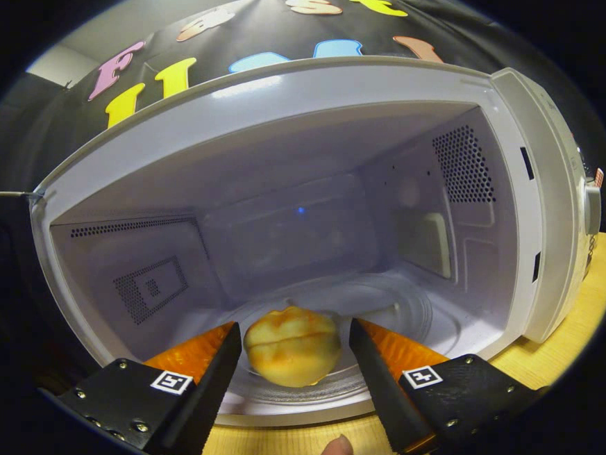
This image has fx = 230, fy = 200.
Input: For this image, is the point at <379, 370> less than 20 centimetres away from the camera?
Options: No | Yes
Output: Yes
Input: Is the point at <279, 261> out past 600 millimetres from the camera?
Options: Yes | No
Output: No
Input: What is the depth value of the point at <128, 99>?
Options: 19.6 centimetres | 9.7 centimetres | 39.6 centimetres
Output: 39.6 centimetres
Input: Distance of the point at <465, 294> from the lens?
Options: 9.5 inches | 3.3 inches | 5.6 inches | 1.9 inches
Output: 5.6 inches
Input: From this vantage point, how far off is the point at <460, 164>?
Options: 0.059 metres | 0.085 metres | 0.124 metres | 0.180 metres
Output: 0.124 metres
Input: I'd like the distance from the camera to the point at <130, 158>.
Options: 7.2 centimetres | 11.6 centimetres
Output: 7.2 centimetres
